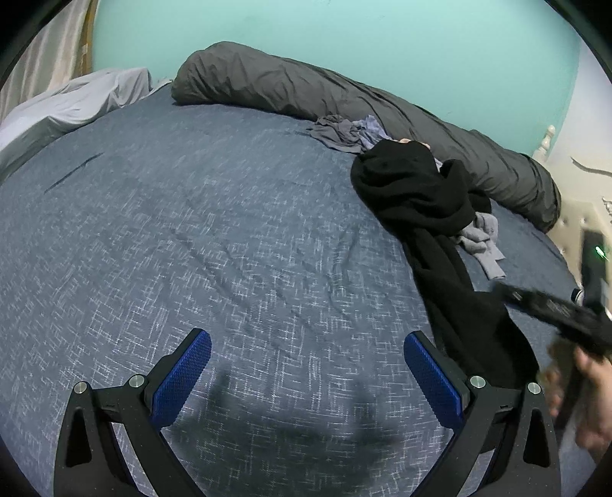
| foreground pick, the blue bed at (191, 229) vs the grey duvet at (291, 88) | The blue bed |
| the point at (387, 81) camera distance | 76 centimetres |
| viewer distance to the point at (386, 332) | 23 centimetres |
